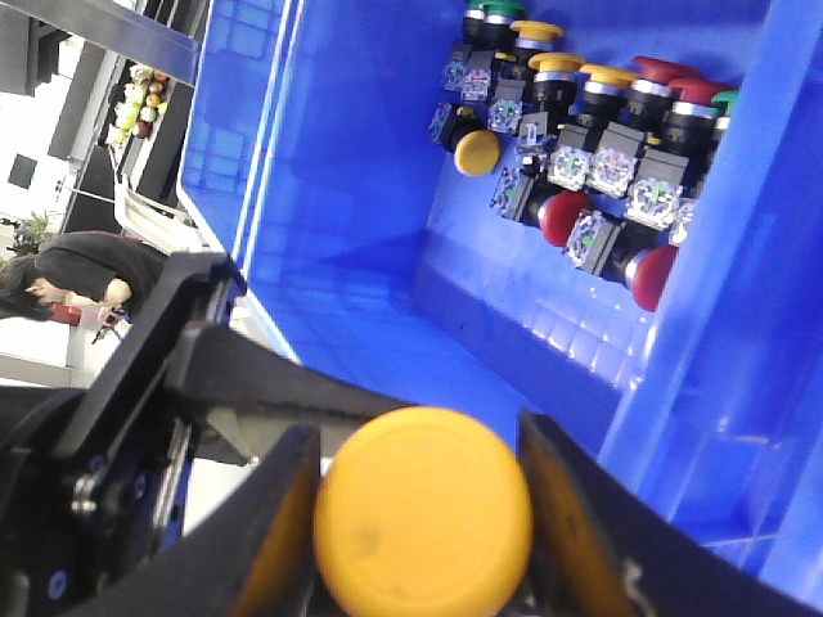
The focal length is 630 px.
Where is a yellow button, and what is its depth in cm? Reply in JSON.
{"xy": [425, 508], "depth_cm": 9.5}
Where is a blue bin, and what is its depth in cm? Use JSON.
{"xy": [387, 275], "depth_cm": 59.6}
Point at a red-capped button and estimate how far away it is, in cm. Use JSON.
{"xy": [656, 70], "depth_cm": 34.1}
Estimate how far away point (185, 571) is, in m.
0.071
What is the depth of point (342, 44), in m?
0.511
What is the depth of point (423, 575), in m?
0.089
